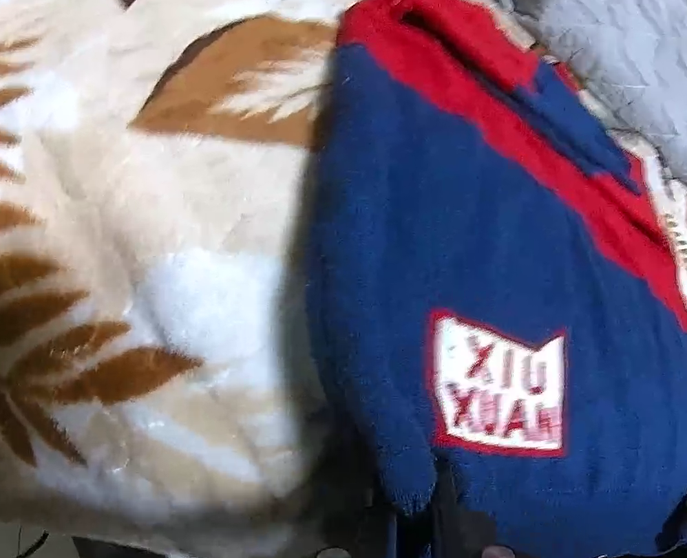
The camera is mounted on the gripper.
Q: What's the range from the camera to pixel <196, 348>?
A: 0.105 m
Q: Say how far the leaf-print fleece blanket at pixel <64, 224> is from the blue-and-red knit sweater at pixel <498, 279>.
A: 0.154 m
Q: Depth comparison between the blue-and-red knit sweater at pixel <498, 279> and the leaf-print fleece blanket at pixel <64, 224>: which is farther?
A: The blue-and-red knit sweater
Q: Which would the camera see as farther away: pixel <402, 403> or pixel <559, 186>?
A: Pixel <559, 186>
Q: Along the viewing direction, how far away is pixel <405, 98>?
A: 0.191 m
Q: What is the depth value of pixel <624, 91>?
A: 0.511 m
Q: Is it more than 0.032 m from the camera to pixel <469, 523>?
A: Yes
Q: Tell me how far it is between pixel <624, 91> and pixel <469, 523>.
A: 0.694 m
